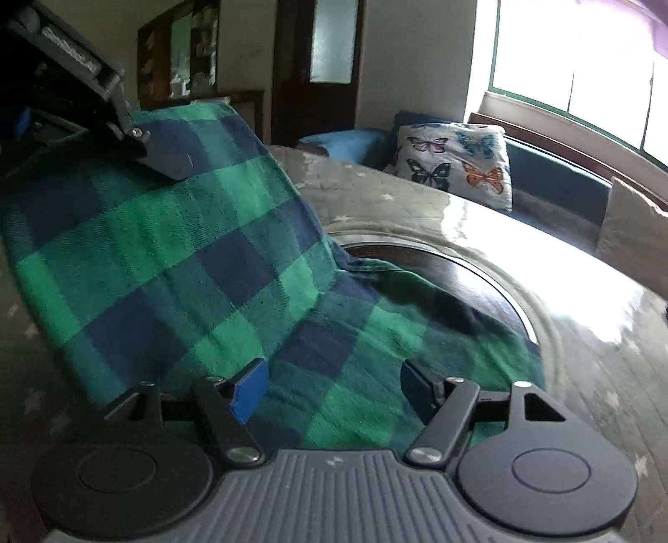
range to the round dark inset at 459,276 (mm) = 305
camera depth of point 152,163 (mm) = 121
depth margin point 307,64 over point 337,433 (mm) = 2072
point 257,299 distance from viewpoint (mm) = 182
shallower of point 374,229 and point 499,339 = point 499,339
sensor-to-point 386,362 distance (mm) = 186
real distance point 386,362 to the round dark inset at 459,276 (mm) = 165
